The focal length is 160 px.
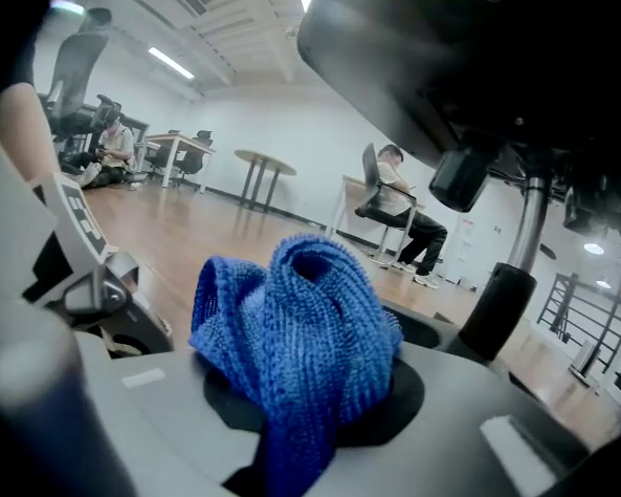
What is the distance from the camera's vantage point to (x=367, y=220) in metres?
2.526

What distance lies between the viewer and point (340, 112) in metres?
2.335

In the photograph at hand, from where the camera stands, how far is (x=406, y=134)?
224mm

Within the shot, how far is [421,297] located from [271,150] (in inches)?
118.17

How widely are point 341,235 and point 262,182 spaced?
1.627m

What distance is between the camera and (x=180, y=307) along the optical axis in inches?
9.50

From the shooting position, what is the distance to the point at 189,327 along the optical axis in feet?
0.696

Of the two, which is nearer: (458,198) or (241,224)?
(458,198)

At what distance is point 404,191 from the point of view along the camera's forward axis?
1113mm

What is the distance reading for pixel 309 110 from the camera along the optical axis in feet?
7.797

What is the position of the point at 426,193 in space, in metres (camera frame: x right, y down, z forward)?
(1.941, -0.931, 2.222)

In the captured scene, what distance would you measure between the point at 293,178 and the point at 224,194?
1.327 m

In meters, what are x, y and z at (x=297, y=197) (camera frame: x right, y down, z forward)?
(-0.219, -0.873, 2.663)

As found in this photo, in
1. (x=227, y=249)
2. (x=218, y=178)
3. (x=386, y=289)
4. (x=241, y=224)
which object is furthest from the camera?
(x=218, y=178)

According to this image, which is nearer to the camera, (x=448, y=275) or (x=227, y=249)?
(x=227, y=249)

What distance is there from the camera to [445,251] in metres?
2.111

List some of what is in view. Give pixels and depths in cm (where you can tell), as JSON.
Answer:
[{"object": "seated person", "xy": [398, 212], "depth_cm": 120.7}, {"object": "bunched blue cloth", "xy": [300, 323]}]

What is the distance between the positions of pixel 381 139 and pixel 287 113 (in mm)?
1778
